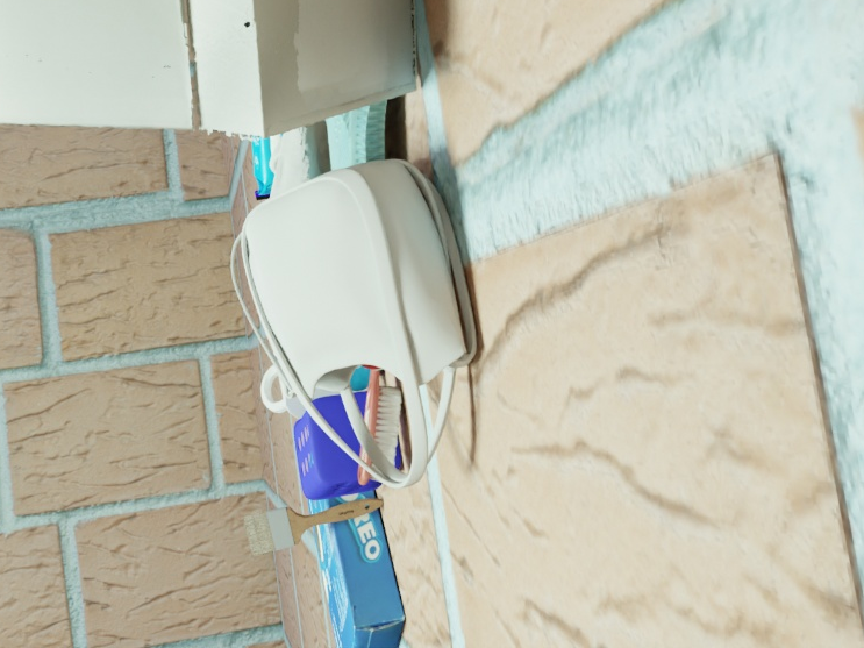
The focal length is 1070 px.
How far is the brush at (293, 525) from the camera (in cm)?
109.5
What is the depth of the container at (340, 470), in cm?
102.7
